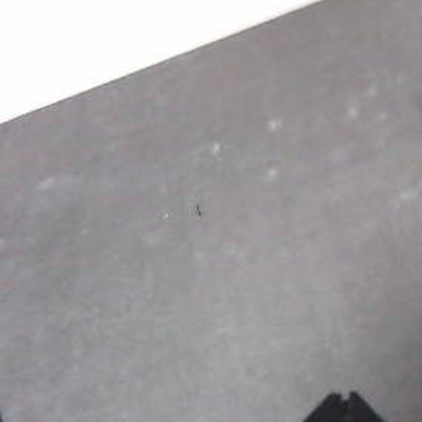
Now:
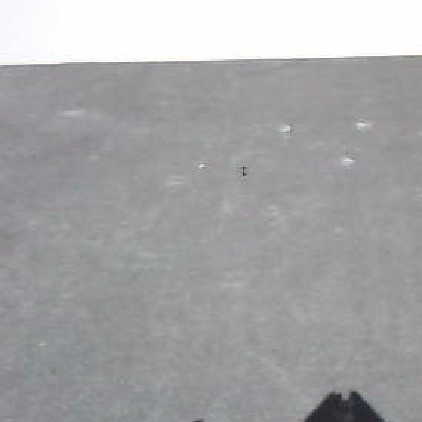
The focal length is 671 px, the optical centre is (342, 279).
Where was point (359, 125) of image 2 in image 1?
[272, 125]
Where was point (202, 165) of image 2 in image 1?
[166, 213]
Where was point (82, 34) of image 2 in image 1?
[17, 91]
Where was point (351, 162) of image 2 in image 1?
[276, 173]
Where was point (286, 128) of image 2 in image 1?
[216, 147]
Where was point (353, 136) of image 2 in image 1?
[270, 142]
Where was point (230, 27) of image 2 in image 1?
[135, 41]
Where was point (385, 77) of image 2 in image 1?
[280, 51]
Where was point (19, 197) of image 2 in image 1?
[51, 291]
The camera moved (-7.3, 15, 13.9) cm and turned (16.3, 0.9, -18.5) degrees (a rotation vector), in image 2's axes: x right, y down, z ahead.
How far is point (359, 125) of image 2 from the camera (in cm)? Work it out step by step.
Same point in image 1: (272, 125)
Lens distortion: small
Without the rotation = (272, 125) rotated by (-16.3, -0.9, 18.5) degrees = (284, 300)
Shift in y = 300 - 125 = 175 px
Pixels from centre = 300 - 279 = 21 px
Depth = (focal length · move down - pixels from centre · move ahead) / shift = (671 · 15 - 21 · 13.9) / 175 = (10065 - 291.9) / 175 = 9773.1 / 175 = 55.8 cm
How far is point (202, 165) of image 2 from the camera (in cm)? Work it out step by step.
Same point in image 1: (166, 213)
Lens distortion: small
Without the rotation = (166, 213) rotated by (-16.3, -0.9, 18.5) degrees = (154, 347)
Shift in y = 347 - 165 = 182 px
Pixels from centre = 347 - 279 = 68 px
Depth = (focal length · move down - pixels from centre · move ahead) / shift = (671 · 15 - 68 · 13.9) / 182 = (10065 - 945.2) / 182 = 9119.8 / 182 = 50.1 cm
